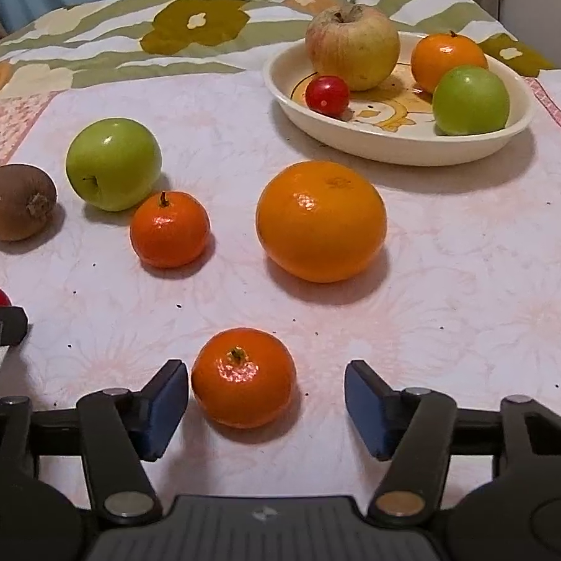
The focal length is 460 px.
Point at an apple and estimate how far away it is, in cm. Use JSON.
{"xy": [113, 160], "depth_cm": 23.5}
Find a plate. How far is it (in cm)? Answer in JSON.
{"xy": [402, 118], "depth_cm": 31.0}
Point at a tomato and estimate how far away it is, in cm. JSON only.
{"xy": [326, 95], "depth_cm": 29.7}
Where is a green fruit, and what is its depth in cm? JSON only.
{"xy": [471, 101], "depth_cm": 25.8}
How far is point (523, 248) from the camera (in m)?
0.22
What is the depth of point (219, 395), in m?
0.15
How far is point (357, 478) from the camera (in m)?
0.15
